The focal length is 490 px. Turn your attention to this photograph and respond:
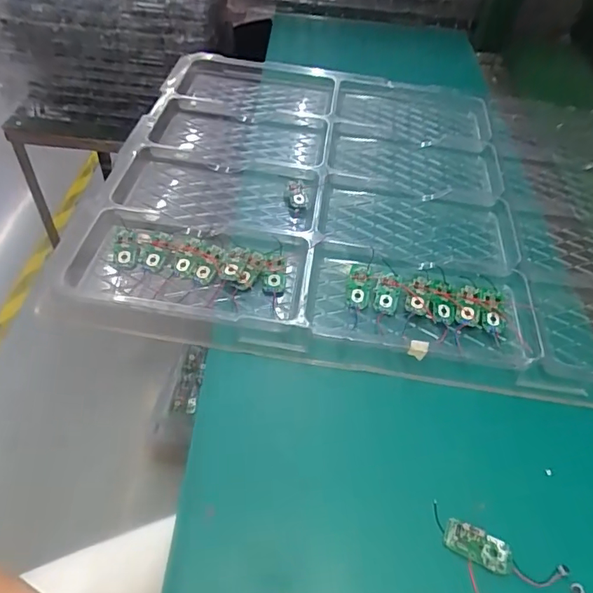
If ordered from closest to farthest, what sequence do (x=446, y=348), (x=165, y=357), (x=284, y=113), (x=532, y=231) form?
(x=446, y=348)
(x=532, y=231)
(x=284, y=113)
(x=165, y=357)

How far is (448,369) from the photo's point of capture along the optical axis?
0.350 metres

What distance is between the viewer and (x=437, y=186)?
482 millimetres

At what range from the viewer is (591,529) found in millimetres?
294

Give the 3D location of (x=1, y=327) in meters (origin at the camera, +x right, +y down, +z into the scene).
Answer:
(-0.695, 0.073, 1.143)

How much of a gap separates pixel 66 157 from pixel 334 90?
0.941m

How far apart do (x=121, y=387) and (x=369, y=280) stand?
91.8 cm

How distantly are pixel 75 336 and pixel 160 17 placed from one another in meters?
0.691

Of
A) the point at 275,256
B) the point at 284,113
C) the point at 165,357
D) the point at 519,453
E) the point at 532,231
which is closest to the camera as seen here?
the point at 519,453

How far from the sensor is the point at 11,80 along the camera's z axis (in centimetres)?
96.2

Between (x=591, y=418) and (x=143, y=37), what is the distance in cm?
94.3

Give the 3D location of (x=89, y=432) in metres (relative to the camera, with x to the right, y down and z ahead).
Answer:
(-0.492, 0.322, 1.155)

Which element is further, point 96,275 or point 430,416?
point 96,275

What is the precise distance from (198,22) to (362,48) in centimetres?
32.3

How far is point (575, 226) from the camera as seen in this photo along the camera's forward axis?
46.0 cm

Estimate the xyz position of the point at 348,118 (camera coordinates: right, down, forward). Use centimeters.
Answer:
(5.8, -19.9, 54.2)

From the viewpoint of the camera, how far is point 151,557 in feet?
1.559

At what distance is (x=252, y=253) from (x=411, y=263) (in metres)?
0.135

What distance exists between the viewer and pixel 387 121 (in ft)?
1.812

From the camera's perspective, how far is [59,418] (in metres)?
1.149

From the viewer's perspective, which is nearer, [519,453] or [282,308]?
[519,453]

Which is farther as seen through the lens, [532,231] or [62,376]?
[62,376]

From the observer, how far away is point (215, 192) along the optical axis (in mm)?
457
